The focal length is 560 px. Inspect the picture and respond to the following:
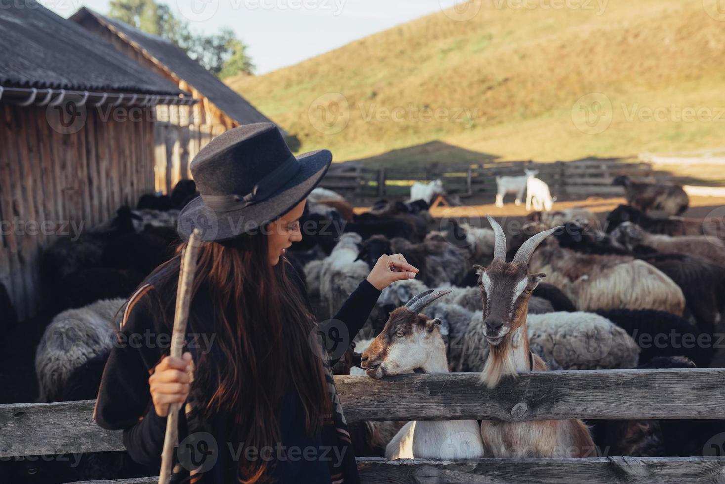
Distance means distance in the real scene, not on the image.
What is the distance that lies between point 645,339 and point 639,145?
31.1 m

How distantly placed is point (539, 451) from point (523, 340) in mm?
621

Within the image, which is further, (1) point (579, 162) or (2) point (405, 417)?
(1) point (579, 162)

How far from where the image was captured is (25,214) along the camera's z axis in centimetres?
819

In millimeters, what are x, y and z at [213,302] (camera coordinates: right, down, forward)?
(-508, 206, 1921)

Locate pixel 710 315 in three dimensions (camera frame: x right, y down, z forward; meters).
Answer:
(4.76, 1.00, 7.71)

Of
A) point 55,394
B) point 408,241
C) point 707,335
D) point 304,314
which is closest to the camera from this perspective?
point 304,314

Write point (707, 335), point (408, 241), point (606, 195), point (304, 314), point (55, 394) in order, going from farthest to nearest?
point (606, 195) > point (408, 241) > point (707, 335) > point (55, 394) > point (304, 314)

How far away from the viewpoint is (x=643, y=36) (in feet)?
154

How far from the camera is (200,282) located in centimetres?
190

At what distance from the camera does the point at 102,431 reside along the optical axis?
2682mm

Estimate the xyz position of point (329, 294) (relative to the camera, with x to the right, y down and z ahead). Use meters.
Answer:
(-0.52, 0.83, 8.88)

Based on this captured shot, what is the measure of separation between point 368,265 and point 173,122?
10.0 meters

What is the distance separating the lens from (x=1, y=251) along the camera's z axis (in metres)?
7.59

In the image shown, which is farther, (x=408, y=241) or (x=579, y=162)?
(x=579, y=162)

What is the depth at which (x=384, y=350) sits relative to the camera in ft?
10.9

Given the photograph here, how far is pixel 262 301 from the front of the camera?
6.29 ft

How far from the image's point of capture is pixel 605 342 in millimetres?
5629

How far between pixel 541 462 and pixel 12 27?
1014cm

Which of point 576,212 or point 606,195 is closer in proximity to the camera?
point 576,212

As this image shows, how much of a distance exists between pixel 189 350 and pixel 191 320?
3.8 inches

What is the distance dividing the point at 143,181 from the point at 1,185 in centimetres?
492

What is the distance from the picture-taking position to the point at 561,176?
24750mm
